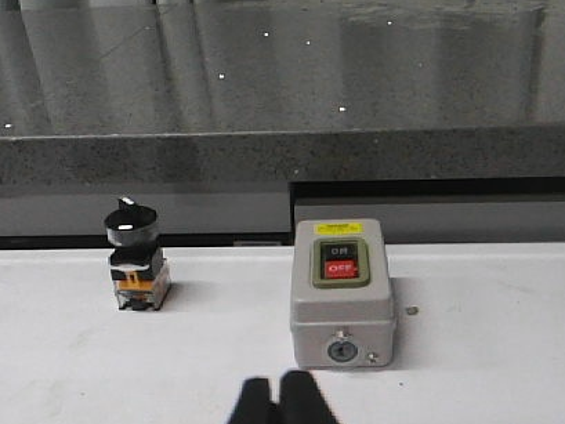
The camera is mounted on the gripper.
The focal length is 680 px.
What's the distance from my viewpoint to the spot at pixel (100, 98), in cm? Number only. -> 58.9
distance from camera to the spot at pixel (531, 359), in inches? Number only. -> 15.5
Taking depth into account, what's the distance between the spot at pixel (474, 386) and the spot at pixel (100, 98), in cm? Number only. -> 39.0
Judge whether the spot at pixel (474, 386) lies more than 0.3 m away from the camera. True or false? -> true
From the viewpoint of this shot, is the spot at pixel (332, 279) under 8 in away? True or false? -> false
